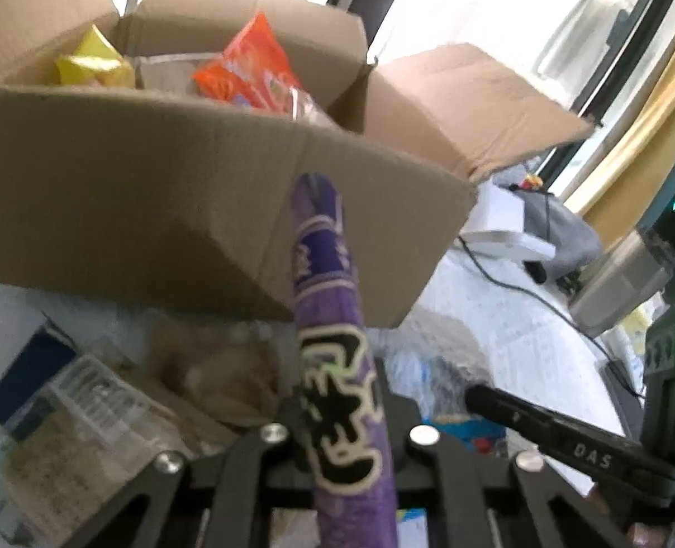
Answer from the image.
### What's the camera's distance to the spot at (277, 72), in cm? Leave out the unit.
24

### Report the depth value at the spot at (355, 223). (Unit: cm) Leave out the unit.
17

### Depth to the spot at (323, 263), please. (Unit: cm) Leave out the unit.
8

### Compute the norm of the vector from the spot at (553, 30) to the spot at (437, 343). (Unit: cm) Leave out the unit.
174

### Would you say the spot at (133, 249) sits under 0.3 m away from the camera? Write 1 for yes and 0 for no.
1

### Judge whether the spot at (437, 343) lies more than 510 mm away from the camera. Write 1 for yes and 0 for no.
0

